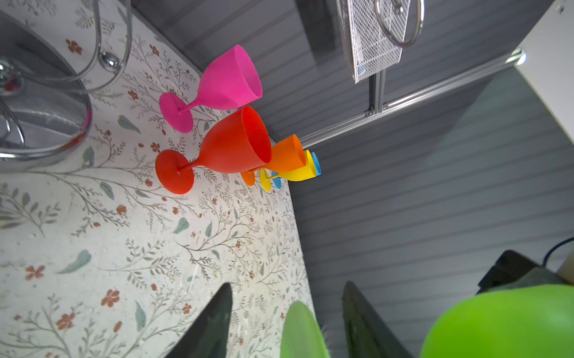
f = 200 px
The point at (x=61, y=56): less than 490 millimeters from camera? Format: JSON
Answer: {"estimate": true}
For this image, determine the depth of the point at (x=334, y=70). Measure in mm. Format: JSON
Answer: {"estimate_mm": 639}
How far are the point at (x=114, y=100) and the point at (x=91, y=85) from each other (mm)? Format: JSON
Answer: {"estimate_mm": 27}
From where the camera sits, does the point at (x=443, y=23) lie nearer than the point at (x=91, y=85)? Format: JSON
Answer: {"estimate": false}
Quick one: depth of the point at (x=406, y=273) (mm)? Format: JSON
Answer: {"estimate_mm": 724}
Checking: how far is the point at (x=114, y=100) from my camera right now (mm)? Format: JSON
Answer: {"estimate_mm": 286}
